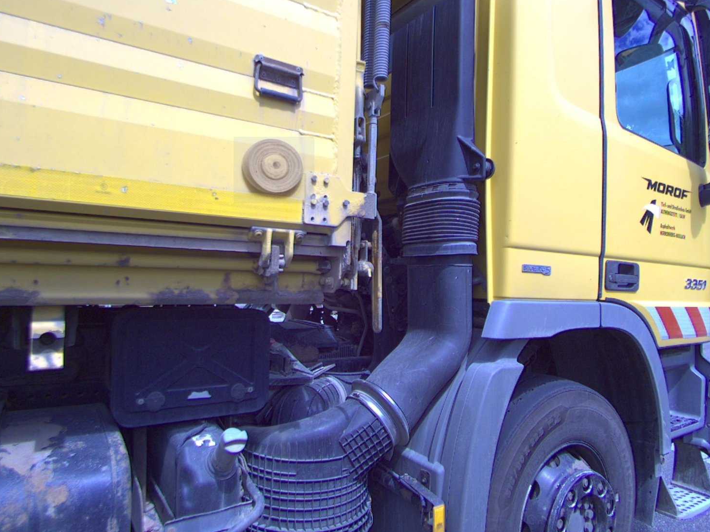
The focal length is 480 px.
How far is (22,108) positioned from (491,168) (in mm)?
1380

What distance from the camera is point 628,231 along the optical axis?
2.09m

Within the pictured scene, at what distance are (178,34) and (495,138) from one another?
3.52ft

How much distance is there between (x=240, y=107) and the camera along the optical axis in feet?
3.67

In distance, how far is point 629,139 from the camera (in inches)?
83.8

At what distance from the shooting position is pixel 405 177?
5.88 feet

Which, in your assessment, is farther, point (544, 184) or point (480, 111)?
point (544, 184)

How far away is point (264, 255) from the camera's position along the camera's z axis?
47.7 inches

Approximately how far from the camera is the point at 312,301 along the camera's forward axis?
9.48 feet

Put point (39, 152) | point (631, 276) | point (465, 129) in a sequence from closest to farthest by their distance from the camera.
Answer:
point (39, 152), point (465, 129), point (631, 276)

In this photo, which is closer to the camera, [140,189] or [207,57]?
[207,57]

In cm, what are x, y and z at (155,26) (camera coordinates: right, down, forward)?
(-43, -50, 100)

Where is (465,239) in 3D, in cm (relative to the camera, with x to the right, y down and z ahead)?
(38, -8, 165)

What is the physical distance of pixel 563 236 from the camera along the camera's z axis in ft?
5.41

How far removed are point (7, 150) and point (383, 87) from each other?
3.01 ft

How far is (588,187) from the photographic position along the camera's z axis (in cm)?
183

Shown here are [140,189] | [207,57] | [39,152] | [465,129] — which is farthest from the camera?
[465,129]

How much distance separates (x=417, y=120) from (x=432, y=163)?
0.19m

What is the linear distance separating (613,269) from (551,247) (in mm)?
647

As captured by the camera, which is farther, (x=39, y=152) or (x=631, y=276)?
(x=631, y=276)

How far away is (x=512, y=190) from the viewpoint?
1.64m

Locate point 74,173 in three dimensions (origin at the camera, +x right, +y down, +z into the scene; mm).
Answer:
(-727, -231, 1188)

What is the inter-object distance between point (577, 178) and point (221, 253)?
50.5 inches
